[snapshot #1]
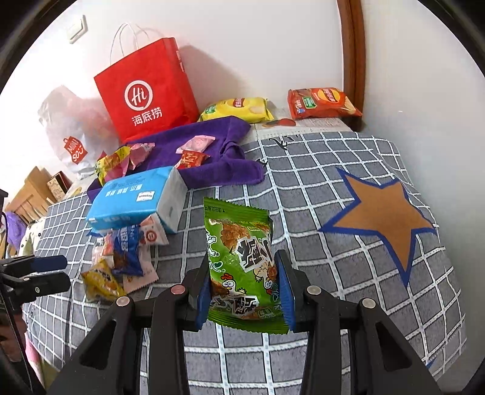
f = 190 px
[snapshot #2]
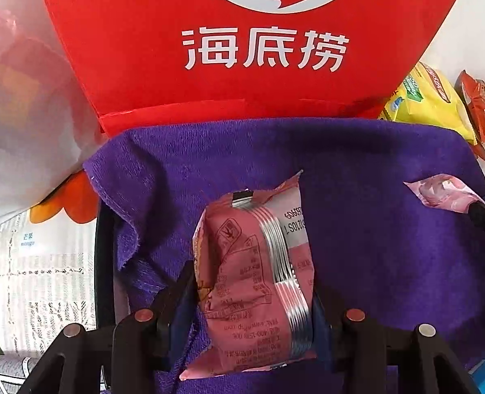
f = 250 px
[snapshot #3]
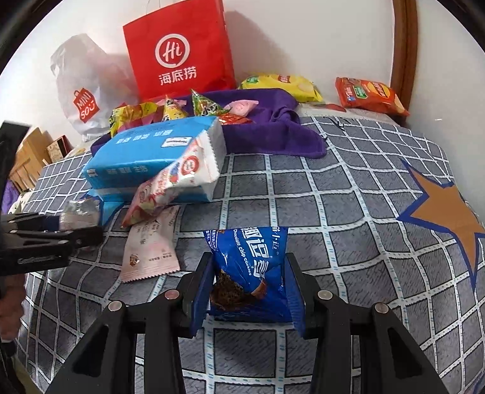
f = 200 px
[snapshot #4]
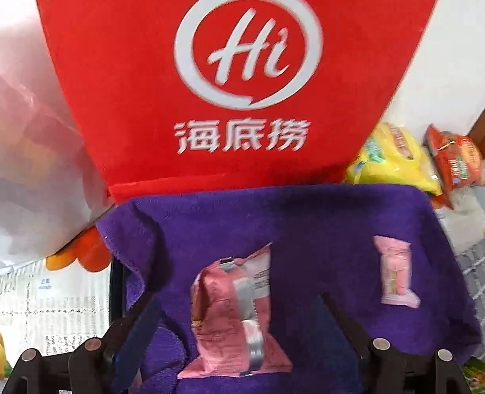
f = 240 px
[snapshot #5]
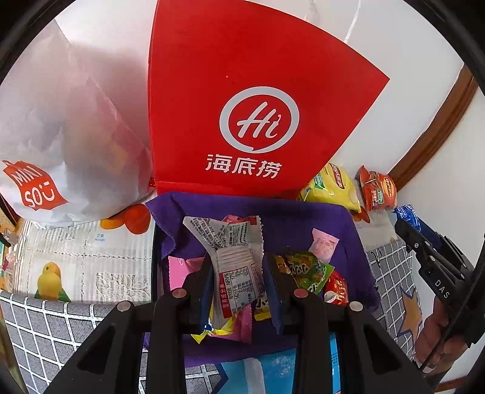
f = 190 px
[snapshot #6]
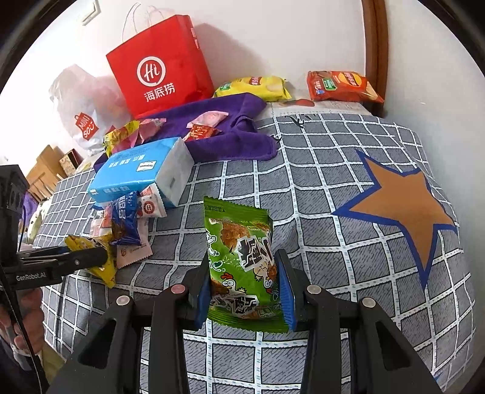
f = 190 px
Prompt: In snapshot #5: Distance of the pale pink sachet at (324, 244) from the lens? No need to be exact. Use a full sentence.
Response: The range from the camera to the pale pink sachet at (324, 244) is 28 centimeters.

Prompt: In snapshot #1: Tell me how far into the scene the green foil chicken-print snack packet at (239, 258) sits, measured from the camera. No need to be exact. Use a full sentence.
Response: Along the camera's viewing axis, the green foil chicken-print snack packet at (239, 258) is 9 centimeters out.

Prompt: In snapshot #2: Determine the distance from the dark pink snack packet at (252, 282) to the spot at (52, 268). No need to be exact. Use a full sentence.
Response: The estimated distance from the spot at (52, 268) to the dark pink snack packet at (252, 282) is 16 centimeters.

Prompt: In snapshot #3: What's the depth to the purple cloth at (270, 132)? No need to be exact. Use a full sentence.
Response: The distance from the camera to the purple cloth at (270, 132) comes out to 21 centimeters.

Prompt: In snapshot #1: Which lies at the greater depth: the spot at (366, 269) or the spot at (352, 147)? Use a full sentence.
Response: Seen from the camera, of the spot at (366, 269) and the spot at (352, 147) the further one is the spot at (352, 147).

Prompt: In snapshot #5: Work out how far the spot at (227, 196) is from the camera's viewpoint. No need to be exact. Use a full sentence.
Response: The distance from the camera to the spot at (227, 196) comes out to 26 centimeters.

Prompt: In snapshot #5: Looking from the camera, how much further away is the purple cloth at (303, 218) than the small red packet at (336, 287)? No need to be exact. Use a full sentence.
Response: The depth of the purple cloth at (303, 218) minus the depth of the small red packet at (336, 287) comes out to 8 centimeters.

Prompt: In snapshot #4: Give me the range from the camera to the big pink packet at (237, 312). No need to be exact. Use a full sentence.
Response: The camera sees the big pink packet at (237, 312) at a depth of 13 centimeters.

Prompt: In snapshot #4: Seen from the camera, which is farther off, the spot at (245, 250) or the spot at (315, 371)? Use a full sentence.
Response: Of the spot at (245, 250) and the spot at (315, 371), the more remote from the camera is the spot at (245, 250).

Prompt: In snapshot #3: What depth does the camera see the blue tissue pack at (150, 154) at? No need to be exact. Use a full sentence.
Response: The depth of the blue tissue pack at (150, 154) is 16 centimeters.

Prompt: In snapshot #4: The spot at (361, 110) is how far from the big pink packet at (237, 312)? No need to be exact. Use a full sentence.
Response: Measured in 3D, the distance from the big pink packet at (237, 312) to the spot at (361, 110) is 17 centimeters.

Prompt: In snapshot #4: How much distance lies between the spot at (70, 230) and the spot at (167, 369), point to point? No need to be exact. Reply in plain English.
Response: Straight-line distance, the spot at (70, 230) to the spot at (167, 369): 15 centimeters.

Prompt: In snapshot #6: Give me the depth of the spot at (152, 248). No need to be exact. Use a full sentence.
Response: The distance from the camera to the spot at (152, 248) is 19 centimeters.

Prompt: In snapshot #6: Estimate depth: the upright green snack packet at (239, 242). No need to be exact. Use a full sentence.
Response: As far as I can tell, the upright green snack packet at (239, 242) is 9 centimeters from the camera.

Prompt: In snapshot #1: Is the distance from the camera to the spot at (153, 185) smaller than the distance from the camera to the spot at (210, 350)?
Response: nope

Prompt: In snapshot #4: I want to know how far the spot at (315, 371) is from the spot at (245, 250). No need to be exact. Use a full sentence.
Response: The real-world distance between the spot at (315, 371) and the spot at (245, 250) is approximately 12 centimeters.

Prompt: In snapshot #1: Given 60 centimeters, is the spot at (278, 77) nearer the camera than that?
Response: yep

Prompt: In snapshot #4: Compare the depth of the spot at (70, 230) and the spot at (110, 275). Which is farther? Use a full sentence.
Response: For the spot at (70, 230) versus the spot at (110, 275), the deeper object is the spot at (70, 230).

